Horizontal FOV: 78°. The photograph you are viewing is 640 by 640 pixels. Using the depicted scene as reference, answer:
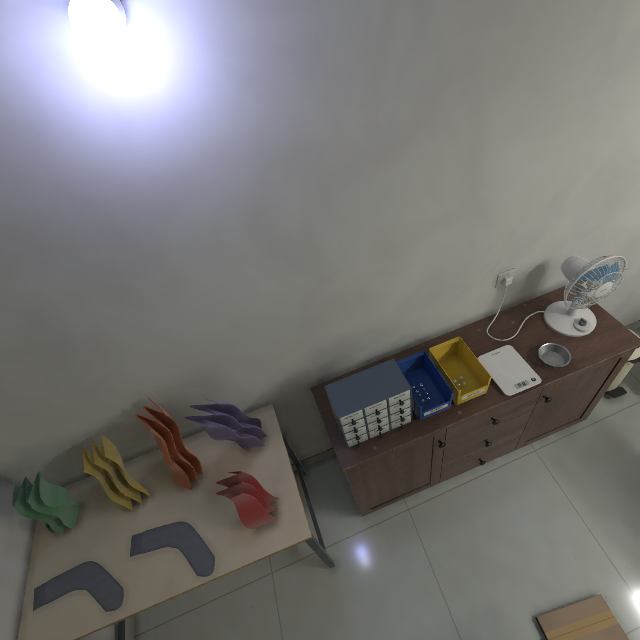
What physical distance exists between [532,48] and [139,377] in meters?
1.624

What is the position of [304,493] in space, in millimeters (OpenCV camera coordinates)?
(-84, 939, 2122)

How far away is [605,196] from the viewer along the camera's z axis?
160.7cm

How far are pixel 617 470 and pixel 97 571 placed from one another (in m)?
2.508

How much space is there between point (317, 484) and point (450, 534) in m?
0.764

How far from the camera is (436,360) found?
5.451 feet

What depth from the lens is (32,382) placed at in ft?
4.293

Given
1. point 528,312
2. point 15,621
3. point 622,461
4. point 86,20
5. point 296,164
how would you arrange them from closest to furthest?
point 86,20, point 296,164, point 15,621, point 528,312, point 622,461

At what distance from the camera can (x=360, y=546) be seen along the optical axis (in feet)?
6.814

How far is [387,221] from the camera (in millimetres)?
1329

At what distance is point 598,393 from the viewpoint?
196.9 cm

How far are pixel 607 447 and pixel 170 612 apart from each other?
98.81 inches

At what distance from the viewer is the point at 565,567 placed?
73.37 inches

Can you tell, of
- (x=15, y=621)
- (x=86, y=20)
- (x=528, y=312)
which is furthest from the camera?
(x=528, y=312)

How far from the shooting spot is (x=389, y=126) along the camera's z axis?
1.101 metres

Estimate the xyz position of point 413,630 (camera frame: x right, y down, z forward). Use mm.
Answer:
(433, 1438, 1816)

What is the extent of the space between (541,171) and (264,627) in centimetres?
236.1

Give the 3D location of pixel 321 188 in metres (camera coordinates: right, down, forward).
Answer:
(0.004, -0.391, 1.164)

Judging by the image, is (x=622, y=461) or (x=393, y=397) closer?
(x=393, y=397)

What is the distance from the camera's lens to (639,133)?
56.22 inches

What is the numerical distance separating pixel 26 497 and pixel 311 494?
1.410 m

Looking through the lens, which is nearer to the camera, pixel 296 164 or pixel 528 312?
pixel 296 164

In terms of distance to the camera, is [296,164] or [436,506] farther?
[436,506]
